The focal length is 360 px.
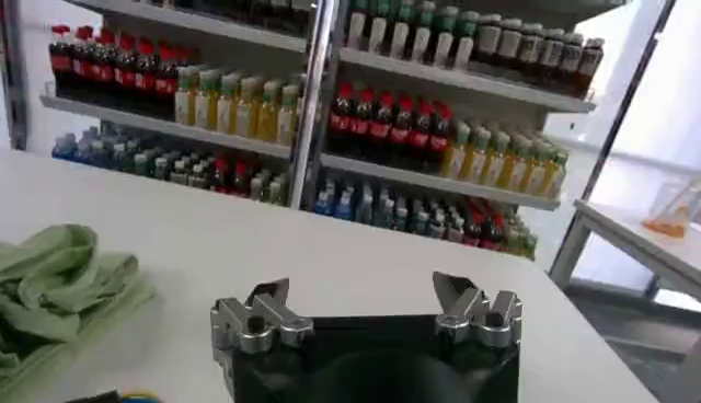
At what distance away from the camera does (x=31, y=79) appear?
6.082 feet

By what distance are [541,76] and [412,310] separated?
3.869 ft

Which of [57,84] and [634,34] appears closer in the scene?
[57,84]

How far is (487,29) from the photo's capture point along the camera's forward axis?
1192 millimetres

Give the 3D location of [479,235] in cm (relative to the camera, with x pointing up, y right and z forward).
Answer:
(-10.3, 47.4, 138.3)

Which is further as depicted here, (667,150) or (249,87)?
(667,150)

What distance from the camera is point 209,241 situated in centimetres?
46.2

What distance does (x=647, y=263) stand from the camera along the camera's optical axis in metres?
0.912

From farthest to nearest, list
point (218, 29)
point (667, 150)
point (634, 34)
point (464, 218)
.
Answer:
point (667, 150) > point (634, 34) > point (464, 218) > point (218, 29)

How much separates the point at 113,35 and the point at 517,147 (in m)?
1.486

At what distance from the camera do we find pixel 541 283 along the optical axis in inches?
21.42

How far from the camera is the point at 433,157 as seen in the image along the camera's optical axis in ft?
4.331

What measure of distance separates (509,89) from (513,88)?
11mm

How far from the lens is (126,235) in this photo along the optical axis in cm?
43.4

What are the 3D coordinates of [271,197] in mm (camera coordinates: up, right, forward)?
(42, -312, 1350)

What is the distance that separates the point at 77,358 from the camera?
0.874 ft

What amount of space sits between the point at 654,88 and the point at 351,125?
1.648 metres

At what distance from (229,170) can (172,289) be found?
107.4cm

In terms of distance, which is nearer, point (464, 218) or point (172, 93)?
point (172, 93)

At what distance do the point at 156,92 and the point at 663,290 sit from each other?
2929mm

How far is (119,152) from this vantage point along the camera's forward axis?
51.54 inches

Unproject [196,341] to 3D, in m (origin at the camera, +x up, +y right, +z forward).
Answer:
(-0.112, -0.135, 0.306)

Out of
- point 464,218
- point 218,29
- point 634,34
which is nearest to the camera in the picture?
point 218,29
